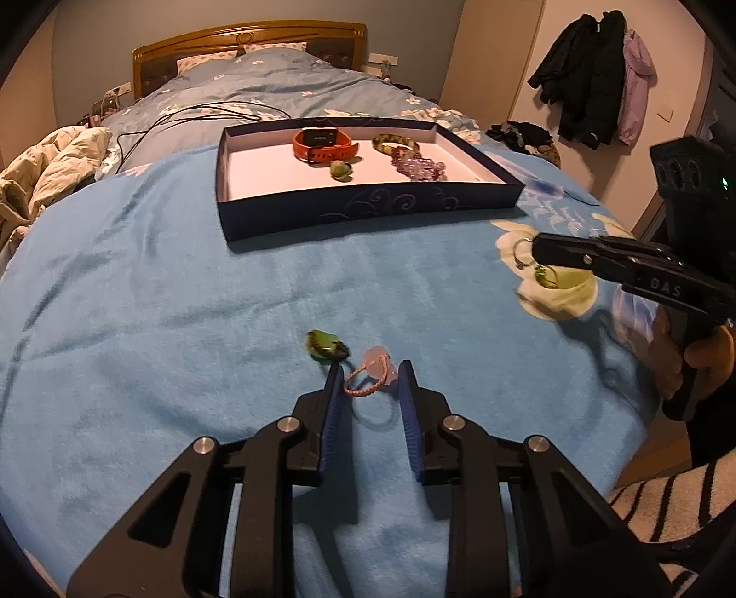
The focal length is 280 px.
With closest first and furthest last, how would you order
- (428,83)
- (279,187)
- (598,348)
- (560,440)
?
1. (560,440)
2. (598,348)
3. (279,187)
4. (428,83)

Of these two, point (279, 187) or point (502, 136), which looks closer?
point (279, 187)

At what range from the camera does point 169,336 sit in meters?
0.12

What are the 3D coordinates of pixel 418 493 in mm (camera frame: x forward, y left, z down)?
(99, -21, 84)

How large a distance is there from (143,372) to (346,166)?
0.23 metres

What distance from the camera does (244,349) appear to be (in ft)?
0.43

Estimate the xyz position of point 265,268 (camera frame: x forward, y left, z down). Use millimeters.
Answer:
(168, 65, -18)

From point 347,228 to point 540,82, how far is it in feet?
6.18

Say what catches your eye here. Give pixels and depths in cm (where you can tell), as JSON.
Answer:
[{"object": "pink braided bracelet", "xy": [365, 382]}, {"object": "blue blanket", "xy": [161, 299], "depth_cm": 13.8}, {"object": "black cord", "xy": [201, 109]}, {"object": "pale pink stone", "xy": [377, 363], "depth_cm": 13.4}]

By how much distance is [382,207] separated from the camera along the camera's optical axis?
8.41 inches

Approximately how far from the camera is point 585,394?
14.0cm

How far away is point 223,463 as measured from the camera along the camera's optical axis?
2.46 inches

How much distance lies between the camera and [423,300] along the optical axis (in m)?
0.17

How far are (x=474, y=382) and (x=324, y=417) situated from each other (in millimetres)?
91

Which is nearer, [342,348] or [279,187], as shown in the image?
[342,348]

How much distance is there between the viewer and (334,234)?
7.81 inches

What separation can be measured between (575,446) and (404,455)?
0.11 meters

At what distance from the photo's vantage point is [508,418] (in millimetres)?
127
